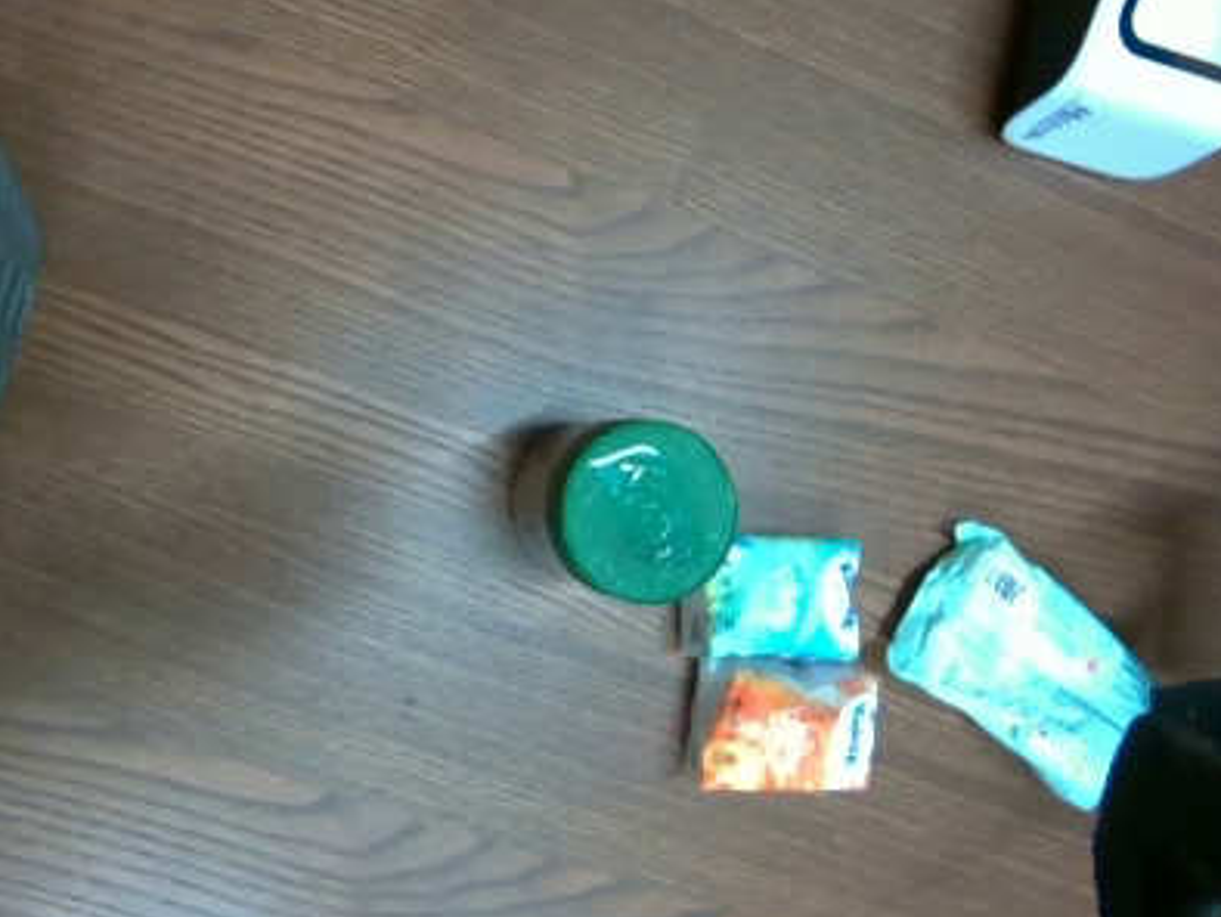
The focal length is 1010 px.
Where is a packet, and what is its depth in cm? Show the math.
Pixel: (1002, 649)
Edges: (984, 723), (1076, 598)
Apparent size = √((1076 - 984)² + (723 - 598)²) = 155 px
Physical size ≈ 7.0 cm
Distance from the camera = focal length × physical size / apparent size = 1010 × 7.0 / 155 = 45.6 cm
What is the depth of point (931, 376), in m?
0.465
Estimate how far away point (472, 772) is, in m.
0.426
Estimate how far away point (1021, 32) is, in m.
0.477
